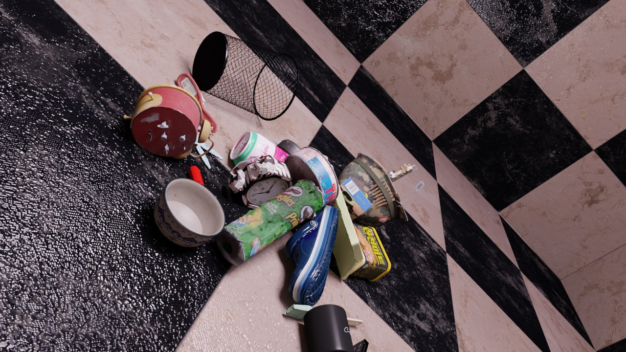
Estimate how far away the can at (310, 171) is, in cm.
94.0
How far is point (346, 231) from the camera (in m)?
1.004
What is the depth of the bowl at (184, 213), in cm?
72.9
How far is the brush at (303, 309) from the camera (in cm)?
86.2
